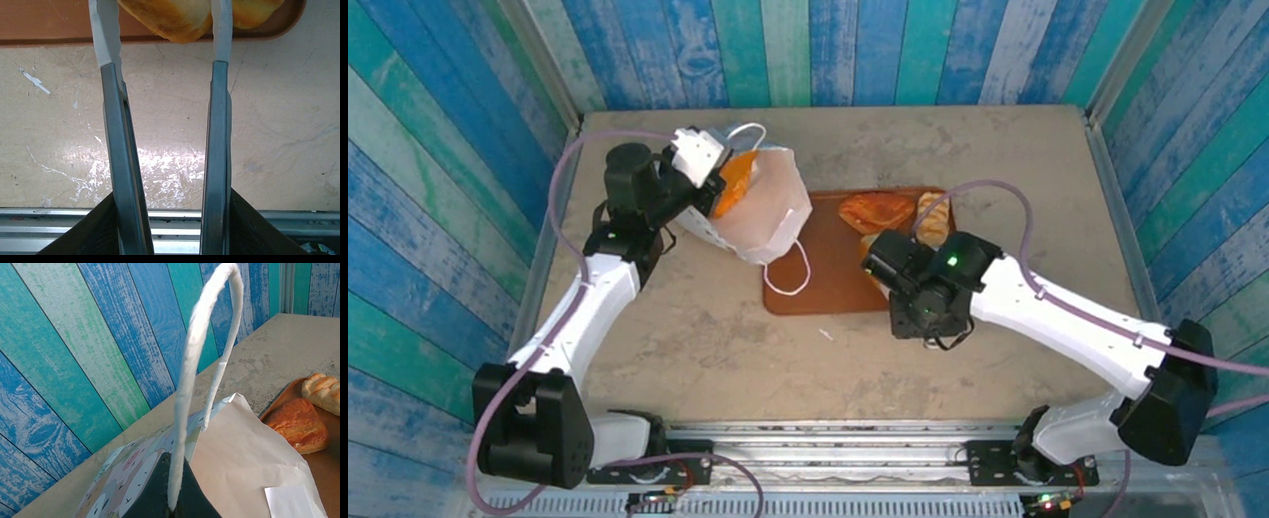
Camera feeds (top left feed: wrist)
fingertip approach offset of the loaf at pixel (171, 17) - 11.9 centimetres
